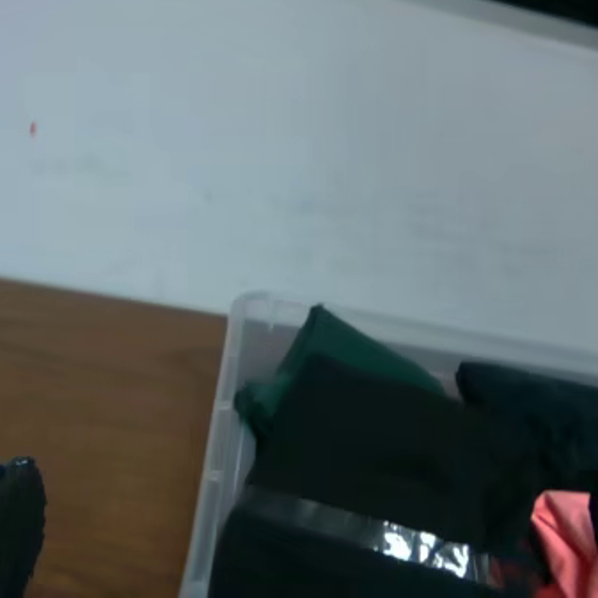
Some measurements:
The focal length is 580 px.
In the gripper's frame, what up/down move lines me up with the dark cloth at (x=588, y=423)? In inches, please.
Down 6.8 inches
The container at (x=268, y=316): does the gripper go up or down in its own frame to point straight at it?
Down
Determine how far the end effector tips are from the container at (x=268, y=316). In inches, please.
12.7 inches
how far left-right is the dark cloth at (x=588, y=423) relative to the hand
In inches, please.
Right 7.1 inches
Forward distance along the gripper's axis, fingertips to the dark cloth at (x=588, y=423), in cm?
22.1 centimetres
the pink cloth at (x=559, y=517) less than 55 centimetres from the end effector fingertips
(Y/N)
Y
